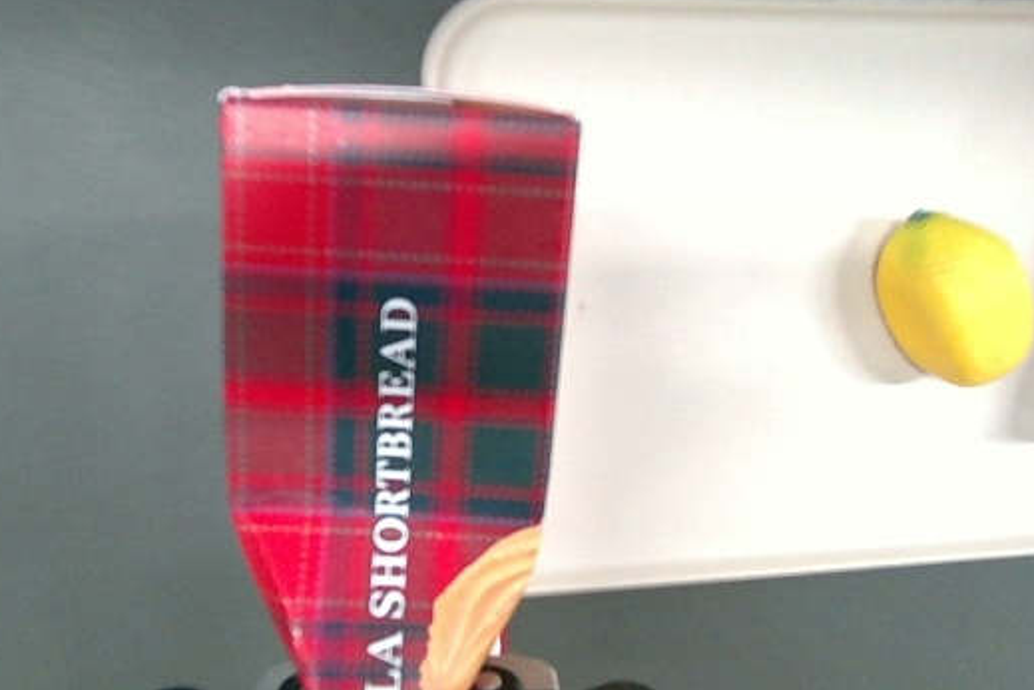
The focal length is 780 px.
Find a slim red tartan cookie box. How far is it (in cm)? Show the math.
Pixel: (399, 218)
Edge pixels: (228, 457), (548, 457)
Apparent span = 548 - 228 = 320 px
Physical span: about 3.7 cm
Depth = focal length * physical span / apparent span = 780 * 3.7 / 320 = 9.0 cm
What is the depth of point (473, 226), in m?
0.085
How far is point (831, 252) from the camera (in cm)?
35.5
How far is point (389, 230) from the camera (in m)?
0.085
